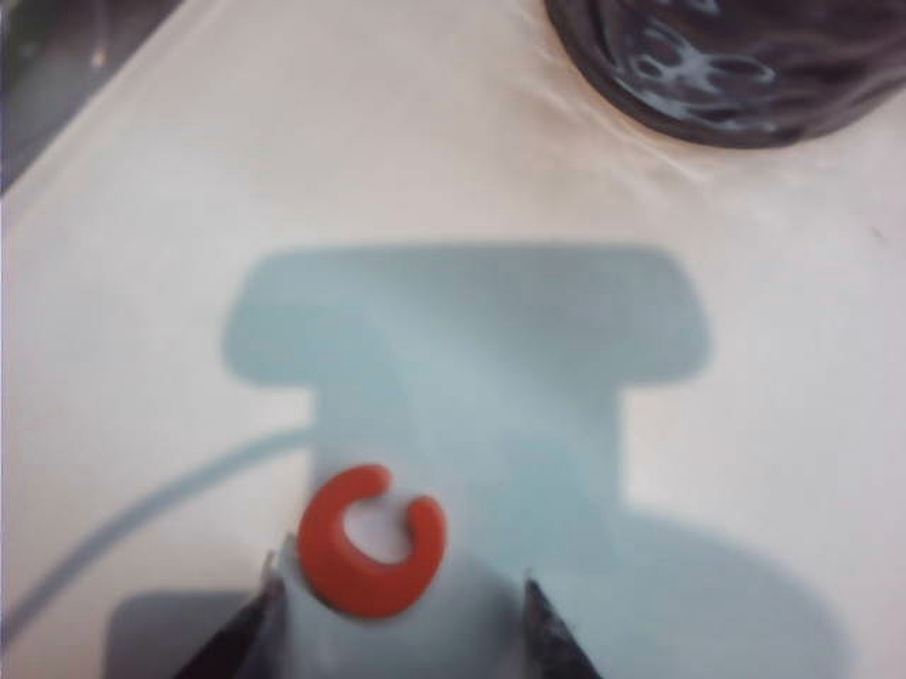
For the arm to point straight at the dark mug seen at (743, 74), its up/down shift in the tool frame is 0.066 m up.
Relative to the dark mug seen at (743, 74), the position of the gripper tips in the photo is lower.
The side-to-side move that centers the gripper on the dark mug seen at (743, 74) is 0.048 m to the right.
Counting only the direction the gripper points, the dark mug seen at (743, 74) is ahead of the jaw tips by 0.036 m.
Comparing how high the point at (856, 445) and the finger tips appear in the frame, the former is higher.
